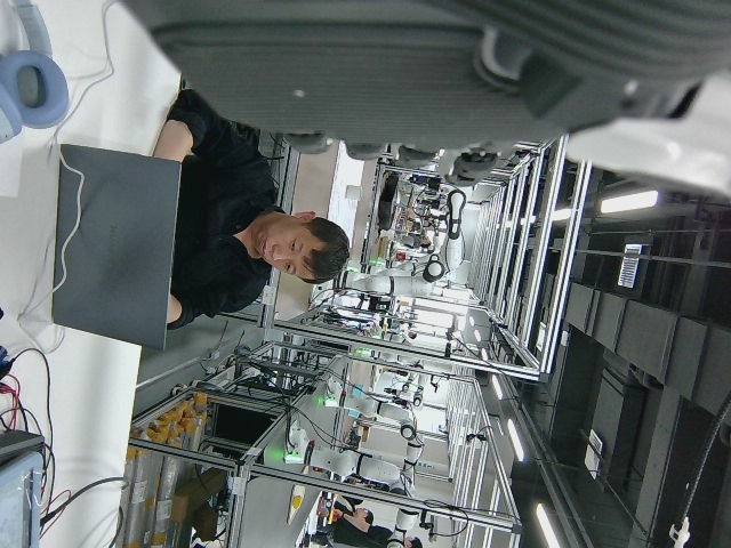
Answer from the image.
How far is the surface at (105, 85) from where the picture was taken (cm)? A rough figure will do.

91

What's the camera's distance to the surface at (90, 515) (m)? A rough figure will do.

1.04

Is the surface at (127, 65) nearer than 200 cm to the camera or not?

yes

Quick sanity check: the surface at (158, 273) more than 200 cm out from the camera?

no

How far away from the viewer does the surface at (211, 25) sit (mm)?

85

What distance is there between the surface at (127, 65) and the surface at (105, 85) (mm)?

64

